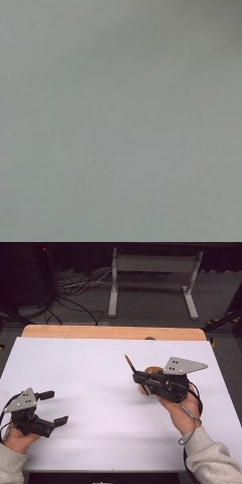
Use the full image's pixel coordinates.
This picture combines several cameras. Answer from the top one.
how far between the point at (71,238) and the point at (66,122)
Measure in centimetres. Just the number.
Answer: 6.5
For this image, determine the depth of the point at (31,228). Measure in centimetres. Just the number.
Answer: 19.6
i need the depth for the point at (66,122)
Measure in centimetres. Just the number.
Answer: 24.4
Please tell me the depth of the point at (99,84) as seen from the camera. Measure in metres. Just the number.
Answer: 0.268
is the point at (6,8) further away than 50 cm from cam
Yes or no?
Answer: no
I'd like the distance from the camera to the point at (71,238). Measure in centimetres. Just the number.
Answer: 19.4
